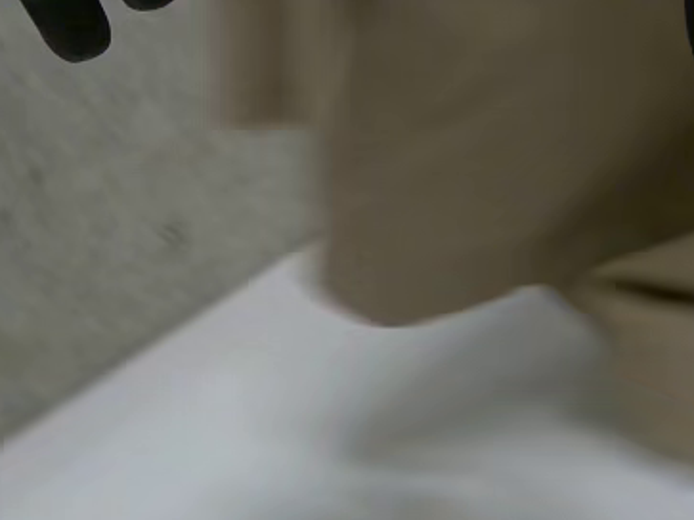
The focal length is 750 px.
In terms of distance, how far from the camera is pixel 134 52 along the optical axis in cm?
65.4

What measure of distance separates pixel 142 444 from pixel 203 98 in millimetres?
372

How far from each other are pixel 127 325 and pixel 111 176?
12.6cm

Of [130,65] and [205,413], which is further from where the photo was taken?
[130,65]

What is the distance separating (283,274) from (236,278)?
0.194 feet

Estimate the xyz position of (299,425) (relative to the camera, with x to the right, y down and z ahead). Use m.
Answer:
(-0.021, 0.072, 0.334)

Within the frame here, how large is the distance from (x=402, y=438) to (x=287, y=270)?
1.269ft

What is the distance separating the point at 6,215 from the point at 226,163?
0.195 m

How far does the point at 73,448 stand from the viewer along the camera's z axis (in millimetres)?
471

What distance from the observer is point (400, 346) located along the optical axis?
1.204ft

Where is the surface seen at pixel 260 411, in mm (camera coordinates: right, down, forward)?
(-42, 74, 370)

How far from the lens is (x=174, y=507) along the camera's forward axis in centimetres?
31.7

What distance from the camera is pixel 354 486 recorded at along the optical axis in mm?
267

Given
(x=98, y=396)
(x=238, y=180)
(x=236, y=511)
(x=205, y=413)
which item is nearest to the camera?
(x=236, y=511)

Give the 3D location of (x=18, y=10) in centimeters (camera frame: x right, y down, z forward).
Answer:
(-26.5, -20.2, 60.3)

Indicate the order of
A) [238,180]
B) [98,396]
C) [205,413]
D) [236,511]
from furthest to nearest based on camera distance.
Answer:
[238,180] → [98,396] → [205,413] → [236,511]

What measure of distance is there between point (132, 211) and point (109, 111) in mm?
87

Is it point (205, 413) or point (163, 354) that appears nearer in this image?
point (205, 413)

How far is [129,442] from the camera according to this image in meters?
0.426

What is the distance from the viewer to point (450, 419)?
28.3 centimetres

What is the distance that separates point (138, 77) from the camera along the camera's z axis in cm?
65.5

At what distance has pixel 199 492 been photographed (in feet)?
1.053

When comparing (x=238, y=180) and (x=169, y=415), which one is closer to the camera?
(x=169, y=415)
